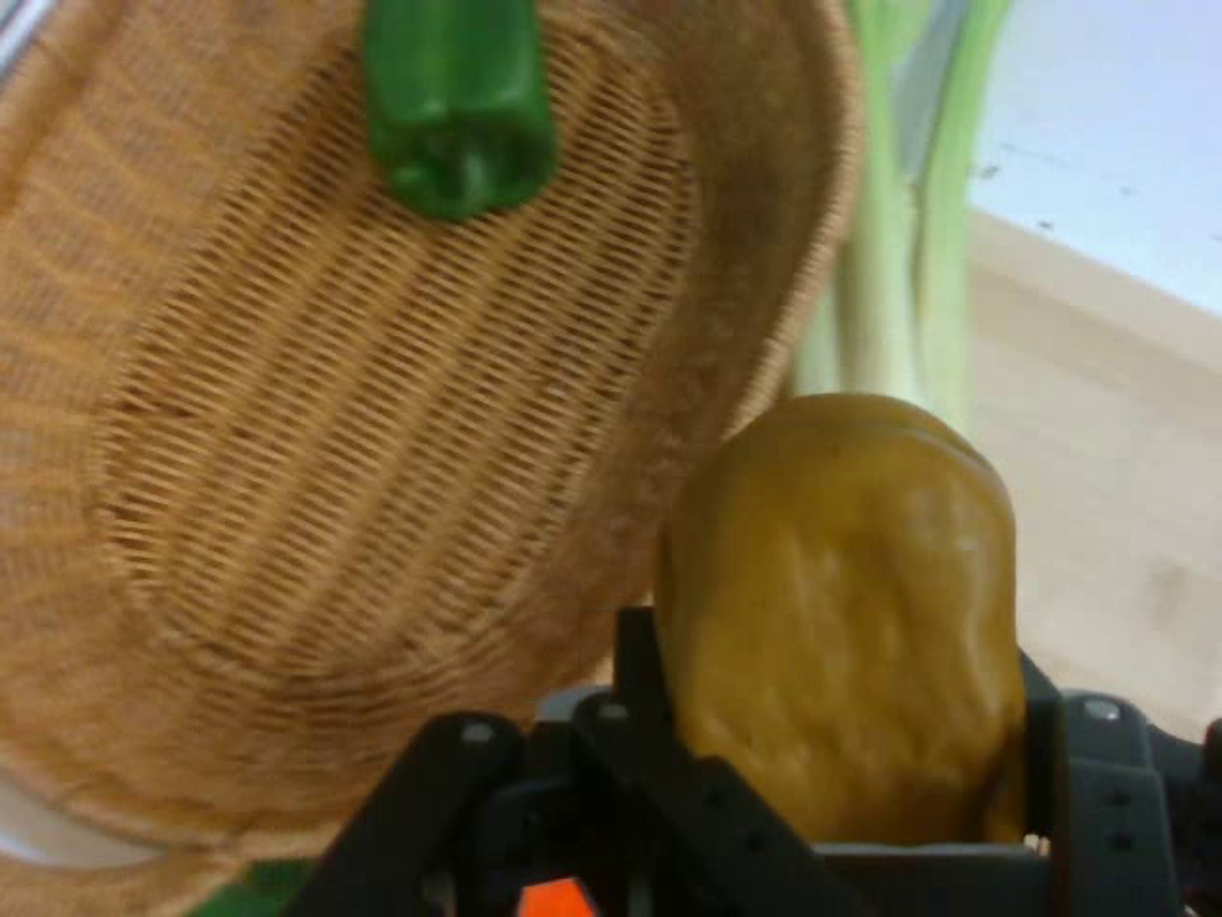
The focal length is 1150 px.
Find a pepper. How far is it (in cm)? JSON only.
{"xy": [457, 94], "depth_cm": 36.8}
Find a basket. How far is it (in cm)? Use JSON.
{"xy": [380, 478], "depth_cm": 40.8}
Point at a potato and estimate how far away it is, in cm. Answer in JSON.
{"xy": [841, 612], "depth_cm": 13.8}
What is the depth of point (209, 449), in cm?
41.0
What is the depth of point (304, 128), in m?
0.43
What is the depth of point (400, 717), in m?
0.39
